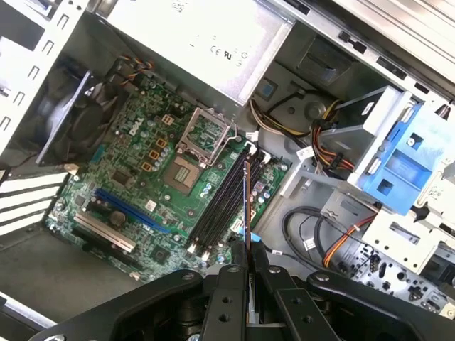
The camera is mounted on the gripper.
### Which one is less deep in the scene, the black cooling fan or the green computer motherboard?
The black cooling fan.

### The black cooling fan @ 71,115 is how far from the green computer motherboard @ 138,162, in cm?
14.0 centimeters.

